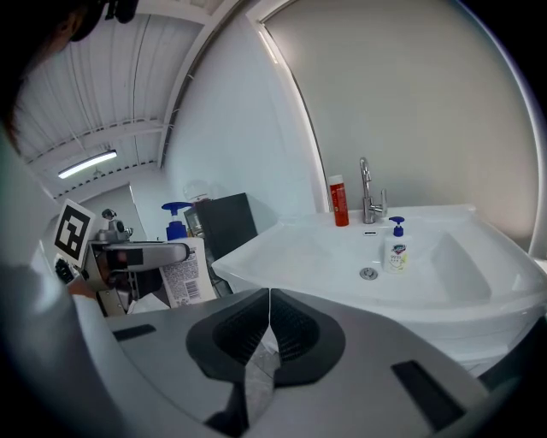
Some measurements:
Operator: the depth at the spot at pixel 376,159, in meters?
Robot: 0.510 meters, roughly.
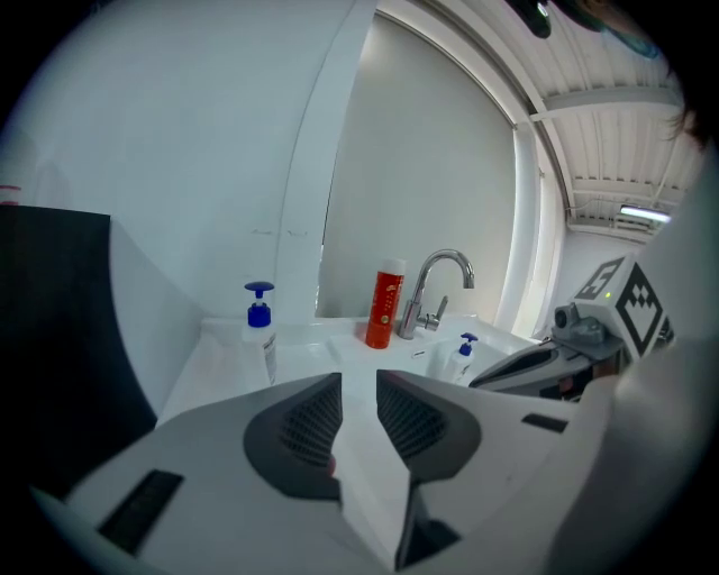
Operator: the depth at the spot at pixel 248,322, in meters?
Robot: 0.195 meters, roughly.
